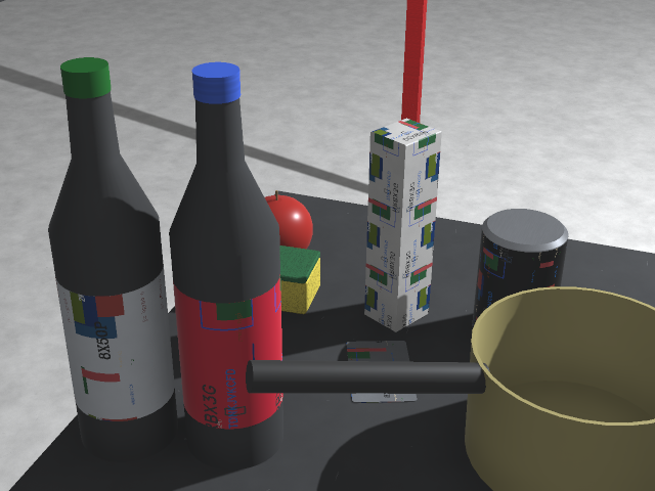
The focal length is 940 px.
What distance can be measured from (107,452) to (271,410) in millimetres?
130

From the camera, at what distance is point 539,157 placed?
107.11 inches

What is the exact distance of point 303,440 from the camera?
0.741 m

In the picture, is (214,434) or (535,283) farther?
(535,283)

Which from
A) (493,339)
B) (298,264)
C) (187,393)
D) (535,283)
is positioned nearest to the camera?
(187,393)

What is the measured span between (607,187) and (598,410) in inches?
74.11

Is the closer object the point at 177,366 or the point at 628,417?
the point at 628,417

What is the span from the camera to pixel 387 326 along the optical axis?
87.5 cm

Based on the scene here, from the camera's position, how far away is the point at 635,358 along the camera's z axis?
0.762 metres

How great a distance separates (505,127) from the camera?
114.61 inches

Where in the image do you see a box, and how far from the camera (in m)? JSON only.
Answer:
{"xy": [401, 222], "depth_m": 0.812}

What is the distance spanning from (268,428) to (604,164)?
2172 millimetres

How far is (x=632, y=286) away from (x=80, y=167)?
57.4cm

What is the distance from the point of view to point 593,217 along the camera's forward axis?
7.876 ft

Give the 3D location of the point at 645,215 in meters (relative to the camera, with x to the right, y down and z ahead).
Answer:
(0.812, -0.077, 2.412)

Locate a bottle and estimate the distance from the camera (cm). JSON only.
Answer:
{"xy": [225, 285], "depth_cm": 63.1}

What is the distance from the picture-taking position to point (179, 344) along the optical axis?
0.683 m

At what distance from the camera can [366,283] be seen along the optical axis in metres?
0.875

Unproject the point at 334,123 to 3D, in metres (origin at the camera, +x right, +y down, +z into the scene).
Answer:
(0.021, -0.380, 2.930)
